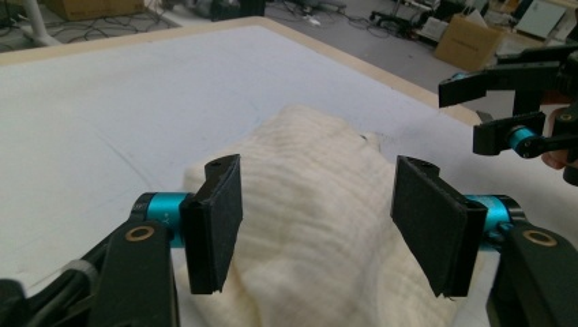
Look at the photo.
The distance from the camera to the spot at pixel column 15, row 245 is 155 millimetres.
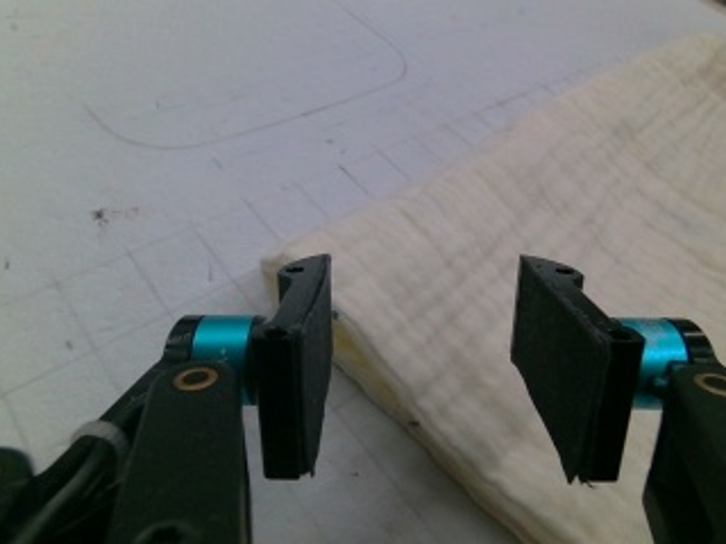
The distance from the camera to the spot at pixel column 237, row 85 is 204 millimetres.
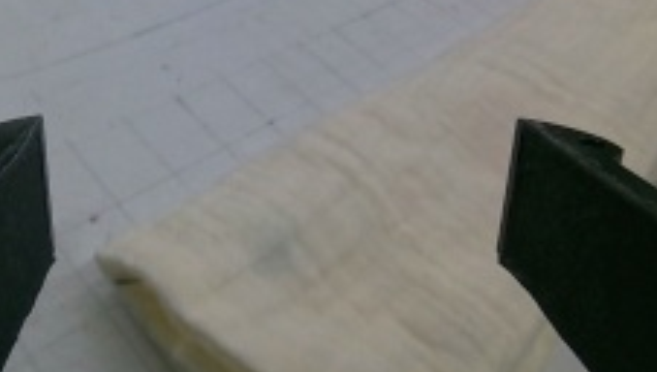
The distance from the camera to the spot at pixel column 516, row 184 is 104 millimetres.
